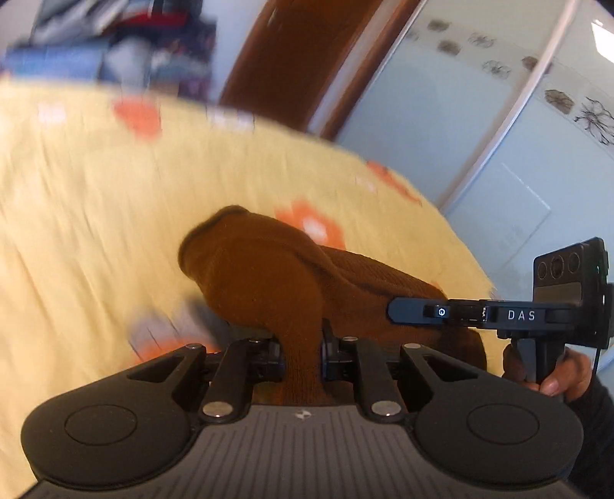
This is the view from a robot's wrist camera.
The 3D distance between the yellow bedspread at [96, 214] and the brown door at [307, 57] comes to 2.424 m.
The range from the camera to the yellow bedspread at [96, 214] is 0.191 m.
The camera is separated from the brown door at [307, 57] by 1.981 m.
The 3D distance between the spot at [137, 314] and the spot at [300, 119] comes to 2.599 m.
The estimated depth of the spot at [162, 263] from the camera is 0.199 m.
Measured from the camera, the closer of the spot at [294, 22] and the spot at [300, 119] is the spot at [294, 22].
